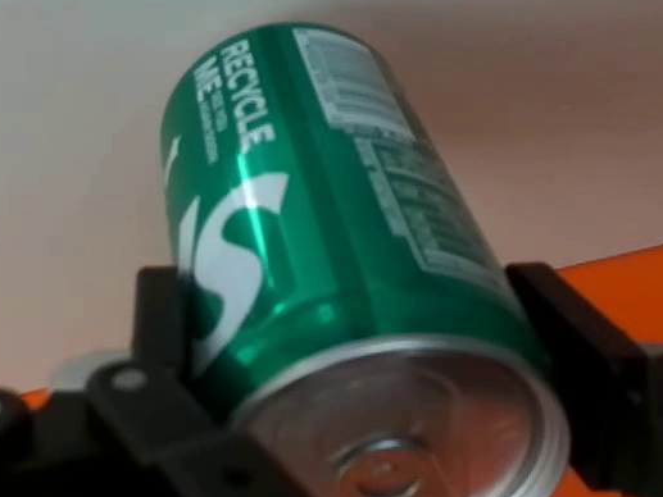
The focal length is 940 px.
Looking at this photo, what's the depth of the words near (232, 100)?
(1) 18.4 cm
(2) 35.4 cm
(1) 18.4 cm
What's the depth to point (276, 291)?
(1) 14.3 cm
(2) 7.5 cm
(1) 14.3 cm
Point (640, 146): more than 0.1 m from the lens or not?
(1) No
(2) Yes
(2) Yes
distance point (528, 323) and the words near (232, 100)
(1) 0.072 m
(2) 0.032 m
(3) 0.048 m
(1) 0.072 m
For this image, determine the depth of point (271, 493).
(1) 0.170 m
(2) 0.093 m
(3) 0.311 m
(2) 0.093 m
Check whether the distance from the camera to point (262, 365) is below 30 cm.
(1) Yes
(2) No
(1) Yes
